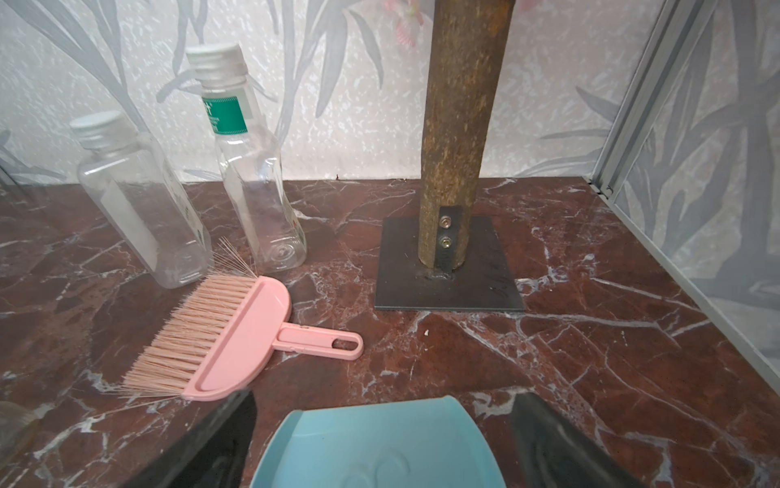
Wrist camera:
If crop_x is updated from the blue dustpan's center x to the white cap at (215, 59)'s center x, does the crop move toward the right or left? Answer: left
A sideways reach starts at the white cap at (215, 59) and ends at the blue dustpan. Which image direction is that, right or left? Answer: right
